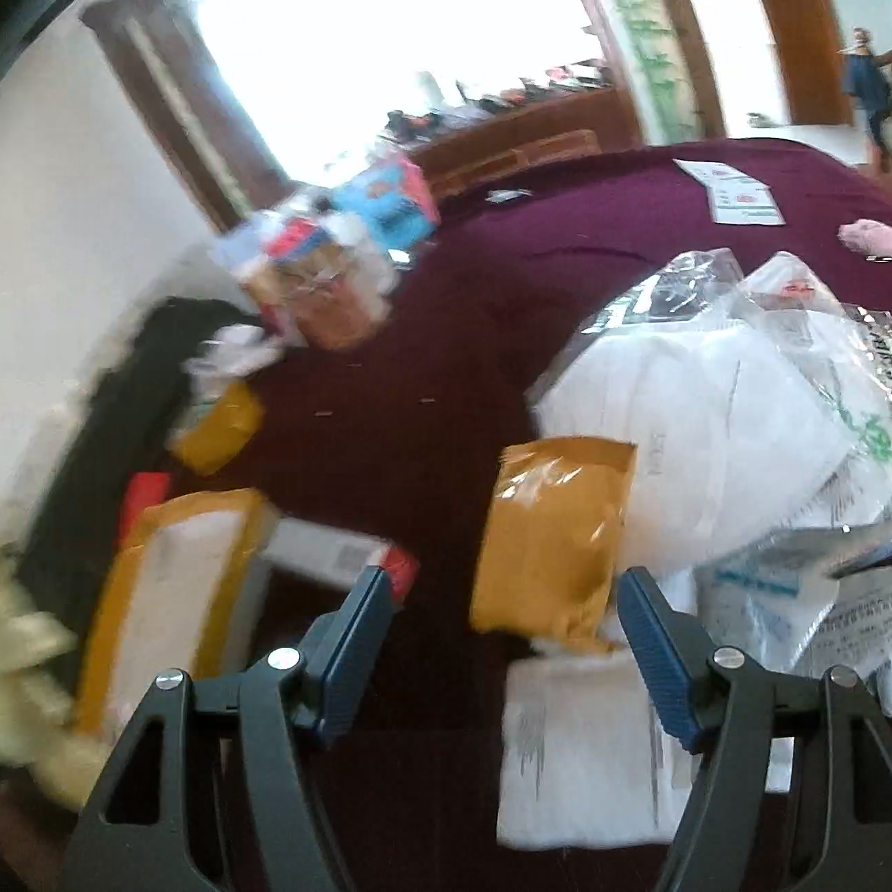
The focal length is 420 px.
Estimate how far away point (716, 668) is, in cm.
6.7
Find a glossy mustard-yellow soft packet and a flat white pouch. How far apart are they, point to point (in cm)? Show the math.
Glossy mustard-yellow soft packet: pixel (555, 536), depth ≈ 13.2 cm
Flat white pouch: pixel (582, 748), depth ≈ 12.1 cm
Difference in the image plane ≈ 7.7 cm
Depth difference = 13.2 − 12.1 = 1.1 cm
Total distance = √(difference in the image plane² + depth difference²) = √(7.7² + 1.1²) = 7.8 cm
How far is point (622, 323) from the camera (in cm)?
18.1
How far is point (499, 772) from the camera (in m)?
0.127
